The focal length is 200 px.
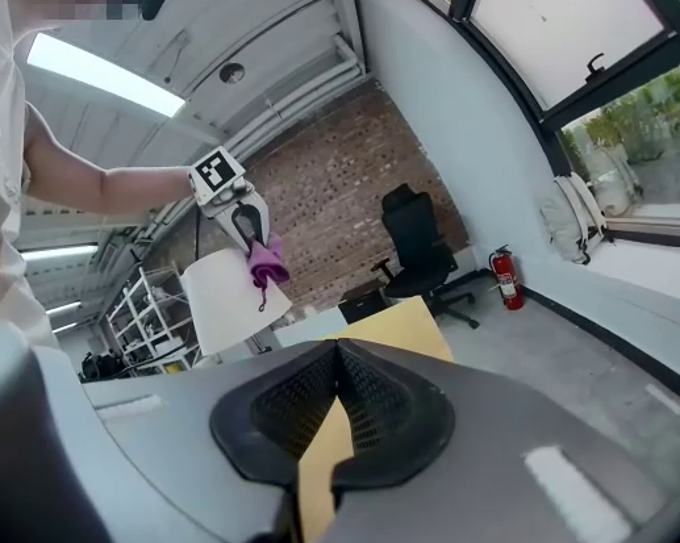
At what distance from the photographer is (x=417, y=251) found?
1668 millimetres

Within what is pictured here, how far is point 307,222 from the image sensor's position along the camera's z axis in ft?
7.12

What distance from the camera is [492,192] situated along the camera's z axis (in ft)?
3.53

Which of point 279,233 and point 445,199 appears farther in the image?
point 279,233

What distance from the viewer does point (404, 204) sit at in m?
1.60

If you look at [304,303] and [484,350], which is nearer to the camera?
[484,350]

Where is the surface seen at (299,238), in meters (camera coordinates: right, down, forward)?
(-0.470, -0.373, 2.233)

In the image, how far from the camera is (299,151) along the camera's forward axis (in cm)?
199.3

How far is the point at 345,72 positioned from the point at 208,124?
62.92 inches

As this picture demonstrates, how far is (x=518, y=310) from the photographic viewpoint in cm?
112.4

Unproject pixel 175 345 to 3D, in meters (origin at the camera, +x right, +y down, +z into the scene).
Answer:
(-2.302, 1.119, 2.320)

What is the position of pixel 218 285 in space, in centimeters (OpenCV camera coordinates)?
(-21.9, 3.1, 33.2)

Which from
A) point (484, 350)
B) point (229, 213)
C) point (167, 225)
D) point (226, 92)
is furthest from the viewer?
point (167, 225)

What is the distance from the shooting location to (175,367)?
8.545ft

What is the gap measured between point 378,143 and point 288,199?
117.6 centimetres

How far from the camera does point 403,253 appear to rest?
1763 millimetres

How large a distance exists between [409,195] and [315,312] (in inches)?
66.08

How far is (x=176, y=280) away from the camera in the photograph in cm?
276.6

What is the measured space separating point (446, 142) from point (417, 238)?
2.737 feet

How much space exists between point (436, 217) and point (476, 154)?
2.958 ft

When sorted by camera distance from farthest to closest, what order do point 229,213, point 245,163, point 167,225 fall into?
point 167,225 → point 245,163 → point 229,213

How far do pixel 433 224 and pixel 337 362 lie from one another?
162.8 cm

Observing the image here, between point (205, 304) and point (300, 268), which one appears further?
point (300, 268)
